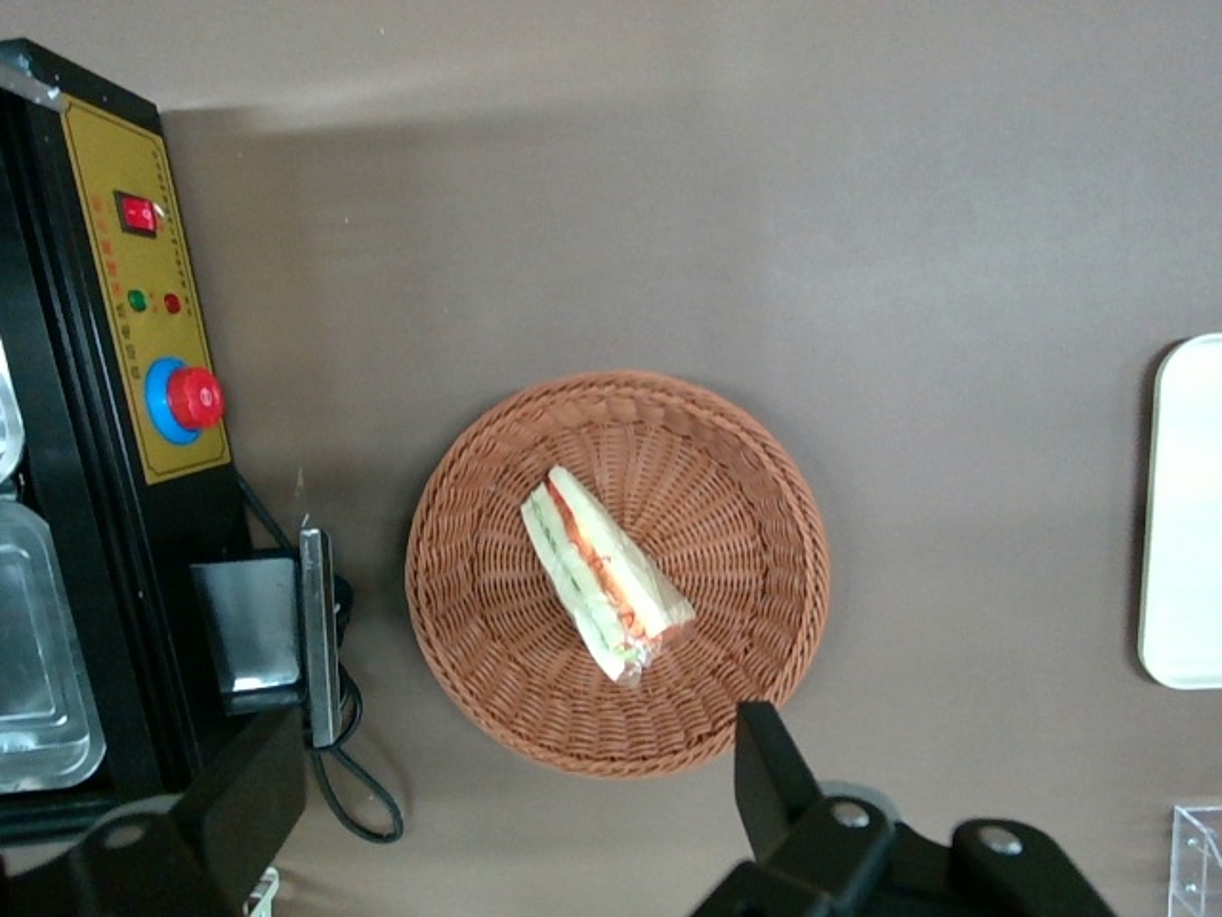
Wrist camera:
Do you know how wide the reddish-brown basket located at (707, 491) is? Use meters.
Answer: Approximately 0.289 m.
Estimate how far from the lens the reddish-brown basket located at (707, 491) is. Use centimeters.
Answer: About 53.8 cm from the camera.
